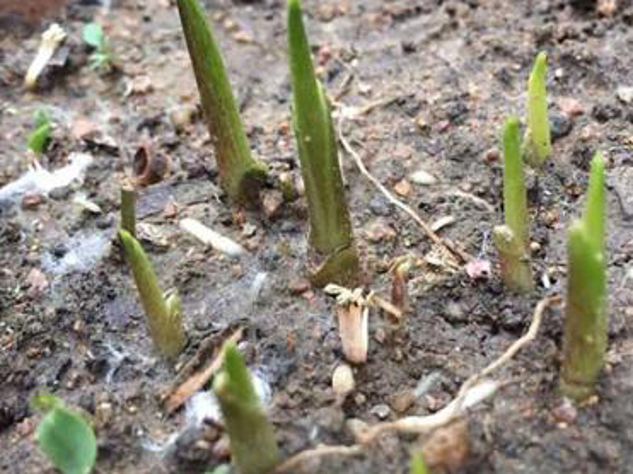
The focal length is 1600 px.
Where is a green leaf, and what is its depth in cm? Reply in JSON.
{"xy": [538, 116], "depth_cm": 37.4}
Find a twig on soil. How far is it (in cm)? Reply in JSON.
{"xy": [400, 203], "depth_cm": 37.8}
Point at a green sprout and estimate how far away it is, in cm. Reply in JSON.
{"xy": [319, 161], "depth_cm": 33.2}
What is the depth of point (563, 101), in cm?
40.5
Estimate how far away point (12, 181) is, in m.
0.41
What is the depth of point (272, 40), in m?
0.46
